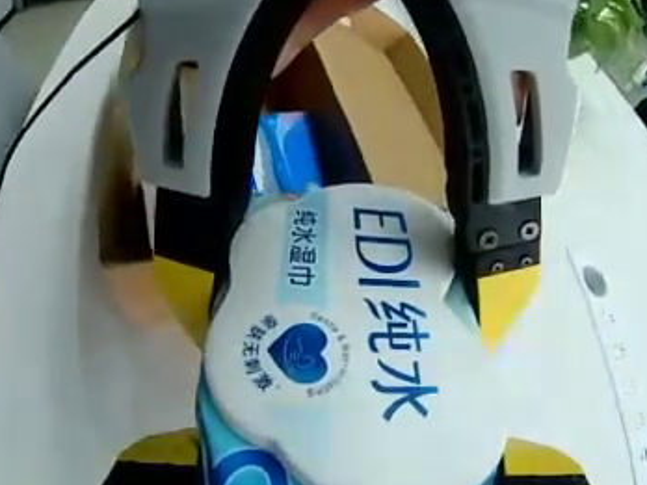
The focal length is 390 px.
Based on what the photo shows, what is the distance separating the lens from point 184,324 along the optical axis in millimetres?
125

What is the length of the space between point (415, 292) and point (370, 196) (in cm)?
3.7

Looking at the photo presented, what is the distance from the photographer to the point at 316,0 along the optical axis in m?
0.09

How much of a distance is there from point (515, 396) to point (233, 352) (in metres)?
0.28

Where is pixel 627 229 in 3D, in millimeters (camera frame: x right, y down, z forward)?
(439, -22, 445)

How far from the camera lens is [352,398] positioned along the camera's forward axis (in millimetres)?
79

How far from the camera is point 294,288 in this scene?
9.9 centimetres

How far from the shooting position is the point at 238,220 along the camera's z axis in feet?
0.37

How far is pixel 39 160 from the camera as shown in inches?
10.88

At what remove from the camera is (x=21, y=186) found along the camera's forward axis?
259 mm

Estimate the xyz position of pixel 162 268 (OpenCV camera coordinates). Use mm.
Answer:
(-49, 8, 112)

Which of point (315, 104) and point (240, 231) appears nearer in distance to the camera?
point (240, 231)

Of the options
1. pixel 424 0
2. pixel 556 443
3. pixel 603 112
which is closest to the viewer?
pixel 424 0

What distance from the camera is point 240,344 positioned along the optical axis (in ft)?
0.29

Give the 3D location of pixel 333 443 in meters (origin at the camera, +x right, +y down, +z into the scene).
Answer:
(0.002, 0.041, 0.073)

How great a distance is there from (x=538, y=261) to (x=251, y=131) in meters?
0.09

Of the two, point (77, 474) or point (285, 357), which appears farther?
point (77, 474)

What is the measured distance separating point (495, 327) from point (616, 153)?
686 millimetres

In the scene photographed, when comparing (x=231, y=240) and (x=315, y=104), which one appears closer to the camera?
(x=231, y=240)

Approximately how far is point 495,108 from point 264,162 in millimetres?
193

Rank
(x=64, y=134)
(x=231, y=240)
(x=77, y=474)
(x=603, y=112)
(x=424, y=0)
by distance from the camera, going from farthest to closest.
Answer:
(x=603, y=112), (x=64, y=134), (x=77, y=474), (x=231, y=240), (x=424, y=0)

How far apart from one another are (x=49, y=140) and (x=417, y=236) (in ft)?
1.14

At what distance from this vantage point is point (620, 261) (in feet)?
1.32
